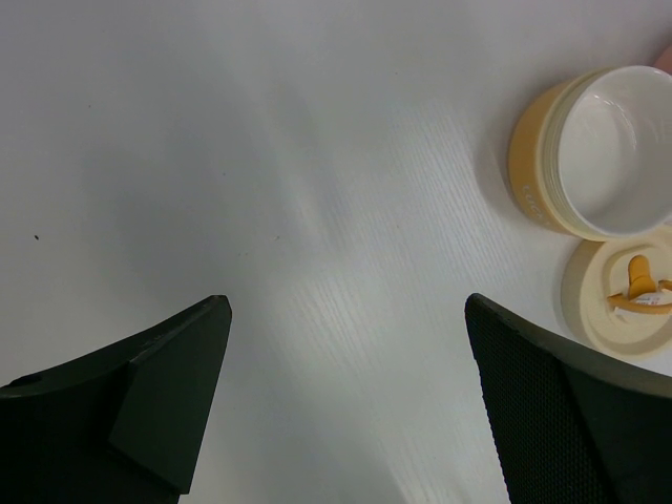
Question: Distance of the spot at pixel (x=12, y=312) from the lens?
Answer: Looks like 25.7 cm.

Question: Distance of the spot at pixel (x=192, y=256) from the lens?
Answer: Looks like 27.2 cm.

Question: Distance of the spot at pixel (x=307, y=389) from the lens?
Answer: Looks like 30.0 cm.

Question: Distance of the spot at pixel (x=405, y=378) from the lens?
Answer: Looks like 31.4 cm.

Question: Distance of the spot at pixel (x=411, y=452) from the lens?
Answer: Looks like 32.4 cm.

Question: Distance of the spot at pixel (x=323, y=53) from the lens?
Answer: Looks like 26.9 cm.

